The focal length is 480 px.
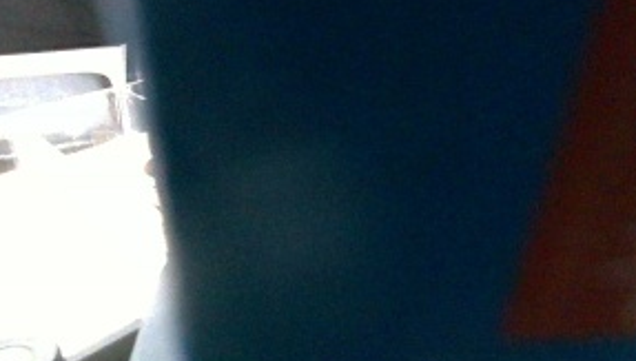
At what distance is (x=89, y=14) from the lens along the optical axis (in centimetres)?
92.0

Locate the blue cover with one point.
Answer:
[353,169]

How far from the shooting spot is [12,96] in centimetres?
116.7

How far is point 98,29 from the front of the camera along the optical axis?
3.117ft

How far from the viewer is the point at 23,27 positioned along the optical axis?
0.879 metres

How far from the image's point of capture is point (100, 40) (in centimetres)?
97.2
